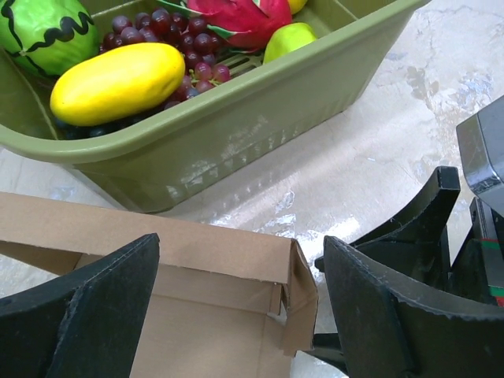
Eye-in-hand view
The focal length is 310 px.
Check the distance from my fingertips to the green fruit bin at [151, 164]. In mm, please. -> Approximately 103 mm.
Would you say the cardboard at [231, 338] is left or right of the gripper? -> Left.
Along the approach direction, how far must the gripper still advance to reach the cardboard at [231, 338] (mm)? -> Approximately 6 mm.
